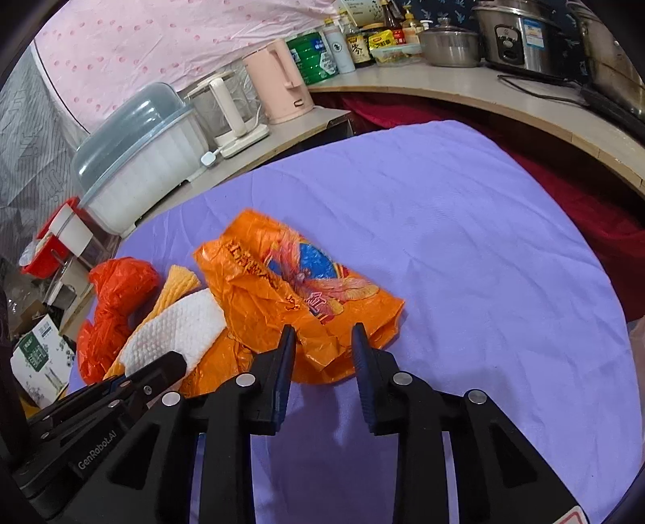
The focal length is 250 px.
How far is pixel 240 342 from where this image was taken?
14.0cm

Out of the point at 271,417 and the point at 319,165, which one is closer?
the point at 271,417

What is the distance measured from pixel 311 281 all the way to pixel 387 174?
0.15m

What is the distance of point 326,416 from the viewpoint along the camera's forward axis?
0.397 ft

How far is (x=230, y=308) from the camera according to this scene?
145 millimetres

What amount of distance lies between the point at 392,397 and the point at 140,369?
14.9 centimetres

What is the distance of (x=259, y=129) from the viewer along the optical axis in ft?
1.81

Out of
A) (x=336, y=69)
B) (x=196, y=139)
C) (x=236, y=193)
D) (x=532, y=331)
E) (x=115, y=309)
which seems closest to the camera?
(x=532, y=331)

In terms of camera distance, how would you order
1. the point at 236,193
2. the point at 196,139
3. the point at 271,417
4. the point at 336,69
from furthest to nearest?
1. the point at 336,69
2. the point at 196,139
3. the point at 236,193
4. the point at 271,417

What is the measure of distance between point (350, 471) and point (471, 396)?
0.08 m

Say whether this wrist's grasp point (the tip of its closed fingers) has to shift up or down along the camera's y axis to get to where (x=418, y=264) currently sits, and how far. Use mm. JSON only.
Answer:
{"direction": "up", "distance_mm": 41}

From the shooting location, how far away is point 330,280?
16.2cm

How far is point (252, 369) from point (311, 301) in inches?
2.80

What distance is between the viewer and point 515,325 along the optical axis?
0.376 ft

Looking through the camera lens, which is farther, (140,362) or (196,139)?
(196,139)

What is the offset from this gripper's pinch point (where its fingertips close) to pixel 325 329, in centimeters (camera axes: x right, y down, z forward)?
(0.0, -0.5, 0.5)

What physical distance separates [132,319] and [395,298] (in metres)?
0.28

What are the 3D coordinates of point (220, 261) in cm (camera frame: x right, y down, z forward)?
(-6.8, -0.6, 15.6)

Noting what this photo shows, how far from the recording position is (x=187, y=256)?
26.2cm

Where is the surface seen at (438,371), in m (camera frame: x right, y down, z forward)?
(0.062, 0.054, 0.117)

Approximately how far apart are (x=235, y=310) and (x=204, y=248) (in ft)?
0.17

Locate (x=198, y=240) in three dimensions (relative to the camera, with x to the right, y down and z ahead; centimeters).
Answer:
(-15.3, -3.7, 27.6)

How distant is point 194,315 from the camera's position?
0.15 metres

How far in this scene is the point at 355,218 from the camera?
0.21 metres

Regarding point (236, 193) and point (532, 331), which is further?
point (236, 193)

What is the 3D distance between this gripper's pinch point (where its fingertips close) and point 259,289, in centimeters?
5.3

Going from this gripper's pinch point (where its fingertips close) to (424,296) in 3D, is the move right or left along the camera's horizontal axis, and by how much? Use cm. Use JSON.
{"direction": "right", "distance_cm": 6.2}
